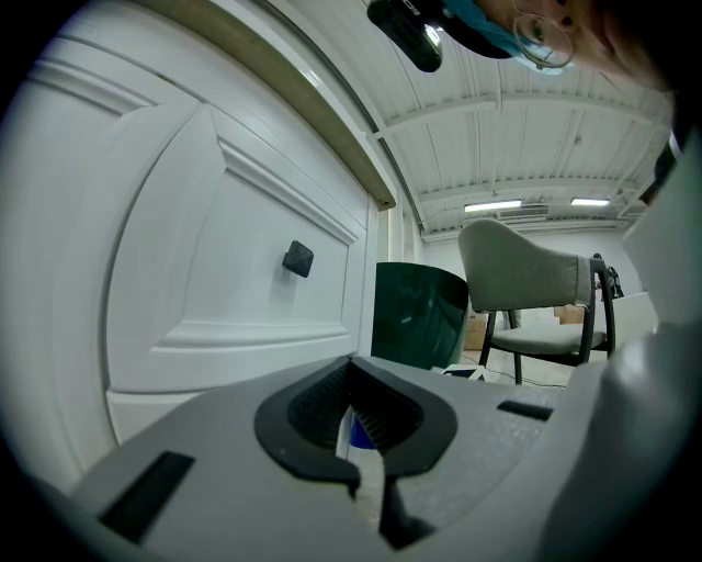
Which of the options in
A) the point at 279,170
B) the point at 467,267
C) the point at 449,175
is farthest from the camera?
the point at 449,175

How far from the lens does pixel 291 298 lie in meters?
0.172

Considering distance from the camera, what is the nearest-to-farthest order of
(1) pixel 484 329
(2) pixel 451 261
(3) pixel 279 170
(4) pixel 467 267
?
1. (3) pixel 279 170
2. (4) pixel 467 267
3. (1) pixel 484 329
4. (2) pixel 451 261

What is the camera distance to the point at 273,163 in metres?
0.142

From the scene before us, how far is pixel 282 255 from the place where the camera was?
16.4cm

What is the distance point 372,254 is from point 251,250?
0.241 metres

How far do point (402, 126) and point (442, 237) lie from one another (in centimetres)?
291.8

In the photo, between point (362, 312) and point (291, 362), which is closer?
point (291, 362)

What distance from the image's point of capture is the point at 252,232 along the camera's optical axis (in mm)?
134

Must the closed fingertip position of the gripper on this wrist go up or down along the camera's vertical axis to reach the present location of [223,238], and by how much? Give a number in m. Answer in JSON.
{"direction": "up", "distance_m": 0.085}

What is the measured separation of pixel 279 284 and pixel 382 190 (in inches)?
11.82

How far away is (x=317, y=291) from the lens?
8.14 inches

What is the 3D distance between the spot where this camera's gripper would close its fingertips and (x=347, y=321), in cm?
14.5

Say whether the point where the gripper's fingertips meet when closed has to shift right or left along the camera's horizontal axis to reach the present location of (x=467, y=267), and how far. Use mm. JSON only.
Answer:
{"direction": "right", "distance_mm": 414}

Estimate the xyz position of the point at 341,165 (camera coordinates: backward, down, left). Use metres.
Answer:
(-0.256, -0.197, 0.018)

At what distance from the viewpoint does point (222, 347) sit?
10.2 centimetres

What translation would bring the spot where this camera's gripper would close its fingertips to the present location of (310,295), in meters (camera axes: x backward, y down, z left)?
(-0.087, -0.031, 0.058)

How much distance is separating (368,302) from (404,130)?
2.748m

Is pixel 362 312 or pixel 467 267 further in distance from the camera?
pixel 467 267

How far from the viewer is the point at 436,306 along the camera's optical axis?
606mm

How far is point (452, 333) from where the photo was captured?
2.077 ft

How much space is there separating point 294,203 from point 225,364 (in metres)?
0.170

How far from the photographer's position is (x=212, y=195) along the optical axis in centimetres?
9.9

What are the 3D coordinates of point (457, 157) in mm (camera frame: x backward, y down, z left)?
(-2128, -2022, -1779)

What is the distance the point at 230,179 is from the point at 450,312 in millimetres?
750

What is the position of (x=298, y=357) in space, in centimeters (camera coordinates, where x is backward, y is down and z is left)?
(-16.5, 8.7, 5.7)

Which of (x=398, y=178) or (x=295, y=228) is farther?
(x=398, y=178)
